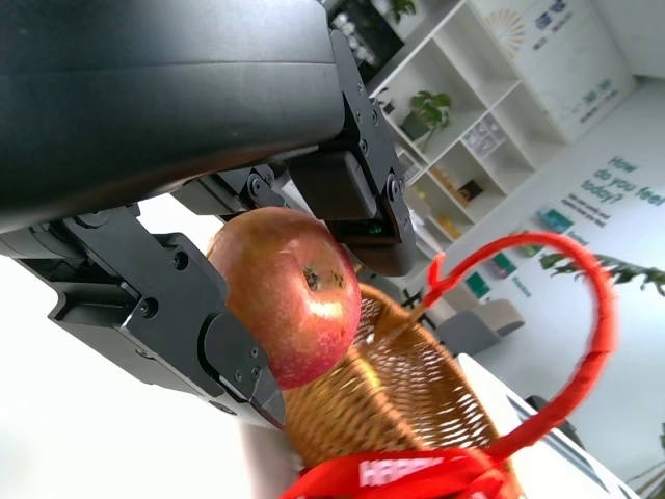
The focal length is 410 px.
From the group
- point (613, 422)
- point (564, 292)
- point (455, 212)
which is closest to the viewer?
point (613, 422)

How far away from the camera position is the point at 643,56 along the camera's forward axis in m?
3.28

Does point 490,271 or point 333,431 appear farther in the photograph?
point 490,271

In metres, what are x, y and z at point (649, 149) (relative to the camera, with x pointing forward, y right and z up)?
(3.129, 2.393, 0.770)

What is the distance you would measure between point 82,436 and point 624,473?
280.7cm

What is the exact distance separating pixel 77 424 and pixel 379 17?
12.317ft

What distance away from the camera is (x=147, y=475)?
197mm

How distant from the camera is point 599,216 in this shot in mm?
3143

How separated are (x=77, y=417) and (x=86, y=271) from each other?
0.15 meters

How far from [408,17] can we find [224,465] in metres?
3.85

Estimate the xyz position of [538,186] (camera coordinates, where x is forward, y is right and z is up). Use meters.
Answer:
(3.775, 1.848, 0.579)

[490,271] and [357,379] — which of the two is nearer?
[357,379]

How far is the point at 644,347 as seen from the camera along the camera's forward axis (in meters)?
2.43

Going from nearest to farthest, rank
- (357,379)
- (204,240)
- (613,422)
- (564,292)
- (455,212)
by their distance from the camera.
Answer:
(357,379), (204,240), (613,422), (564,292), (455,212)

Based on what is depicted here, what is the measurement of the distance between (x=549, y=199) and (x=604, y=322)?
383.0 centimetres

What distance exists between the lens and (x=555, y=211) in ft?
11.41

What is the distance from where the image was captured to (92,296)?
8.7cm

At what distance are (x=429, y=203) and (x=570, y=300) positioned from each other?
6.053 ft

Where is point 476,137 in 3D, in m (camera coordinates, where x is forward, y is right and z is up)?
(3.904, 1.314, 1.062)

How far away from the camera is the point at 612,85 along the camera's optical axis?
3.58 m

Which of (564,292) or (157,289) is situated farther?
(564,292)

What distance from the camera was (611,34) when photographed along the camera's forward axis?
3.37m

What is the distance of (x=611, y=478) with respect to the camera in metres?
1.00
